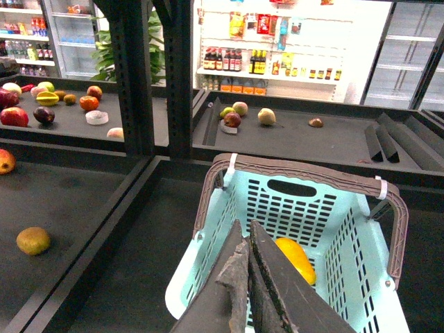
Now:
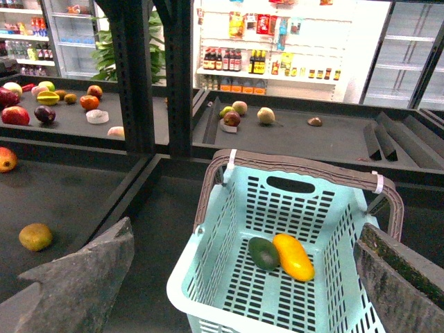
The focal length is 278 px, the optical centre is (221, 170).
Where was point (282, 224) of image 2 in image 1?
[282, 228]
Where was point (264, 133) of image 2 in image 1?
[265, 134]
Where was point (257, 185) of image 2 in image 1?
[258, 188]
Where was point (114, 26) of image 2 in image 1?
[113, 27]
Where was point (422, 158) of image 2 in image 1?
[424, 159]
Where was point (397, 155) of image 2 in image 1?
[399, 157]
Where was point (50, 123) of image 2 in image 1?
[50, 124]
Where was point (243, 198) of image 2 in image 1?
[243, 201]
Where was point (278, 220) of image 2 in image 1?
[279, 224]
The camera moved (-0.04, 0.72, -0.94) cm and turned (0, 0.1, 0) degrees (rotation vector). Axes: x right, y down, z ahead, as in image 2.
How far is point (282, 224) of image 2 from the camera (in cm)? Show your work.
Same point in image 1: (282, 228)
Lens distortion: small
Corrected for the turn = (282, 228) rotated by (0, -0.1, 0) degrees = (281, 228)
Disparity in y = 228 - 224 = 4 px, too small to triangulate
Depth by eye ≈ 67.0 cm
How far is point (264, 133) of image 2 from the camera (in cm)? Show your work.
Same point in image 1: (265, 134)
Lens distortion: small
Corrected for the turn = (265, 134) rotated by (0, -0.1, 0) degrees = (265, 134)
Disparity in x = 265 - 264 = 1 px, too small to triangulate
Depth by eye ≈ 130.5 cm
